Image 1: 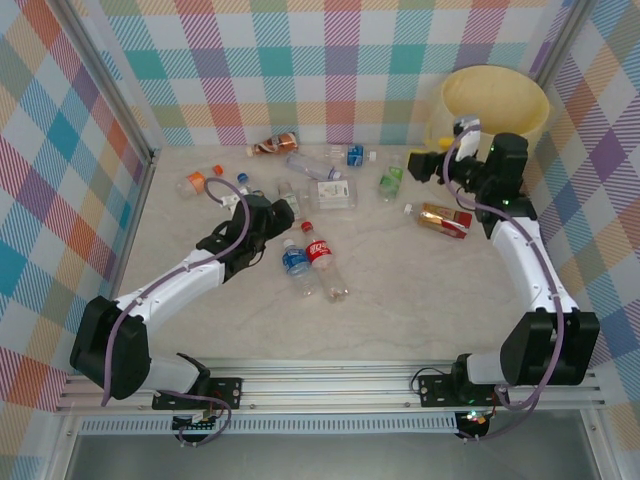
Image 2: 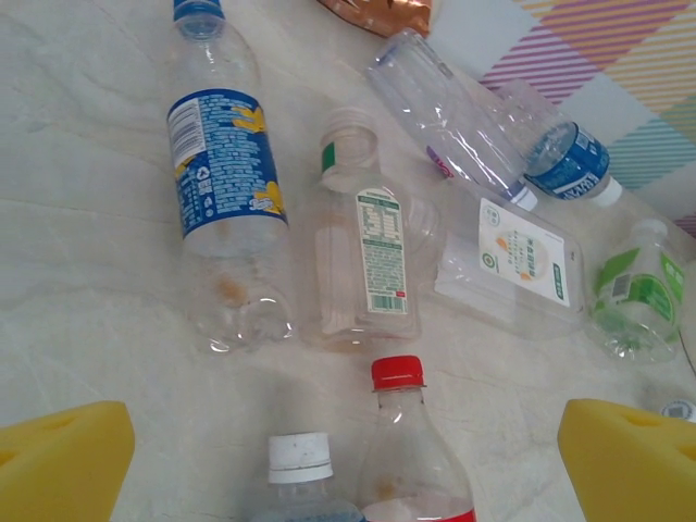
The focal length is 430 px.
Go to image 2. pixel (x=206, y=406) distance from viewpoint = 23 cm
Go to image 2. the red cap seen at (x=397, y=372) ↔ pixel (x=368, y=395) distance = 4 cm
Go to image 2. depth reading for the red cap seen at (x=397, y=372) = 24 cm
